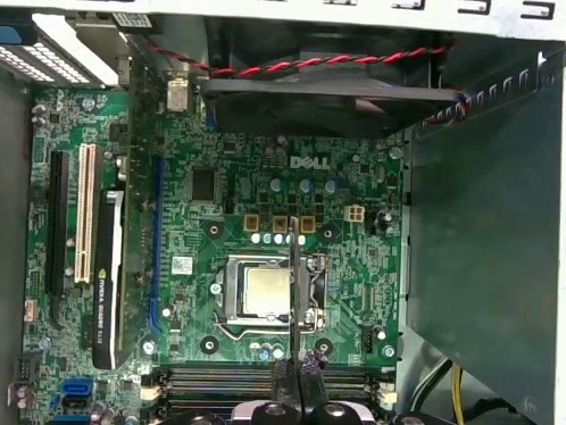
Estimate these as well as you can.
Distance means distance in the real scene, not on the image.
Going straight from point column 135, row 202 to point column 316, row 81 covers 13 cm.
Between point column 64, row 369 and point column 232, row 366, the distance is 11 cm.
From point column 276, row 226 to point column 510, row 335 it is 15 cm.
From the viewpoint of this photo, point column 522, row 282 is 19 cm away.
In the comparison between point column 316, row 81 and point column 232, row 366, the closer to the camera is point column 316, row 81.
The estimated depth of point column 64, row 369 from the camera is 28 cm.
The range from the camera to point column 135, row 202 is 23 cm.
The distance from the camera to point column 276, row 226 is 29 cm.
